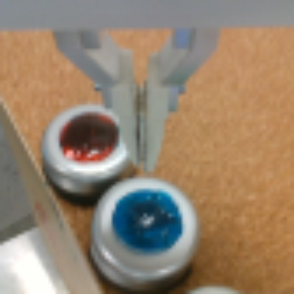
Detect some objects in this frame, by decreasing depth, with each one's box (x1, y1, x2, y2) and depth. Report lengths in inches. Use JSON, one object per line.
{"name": "silver jar with red top", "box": [42, 105, 133, 203], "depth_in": 9.8}
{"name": "silver jar with blue top", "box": [91, 178, 200, 290], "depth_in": 8.4}

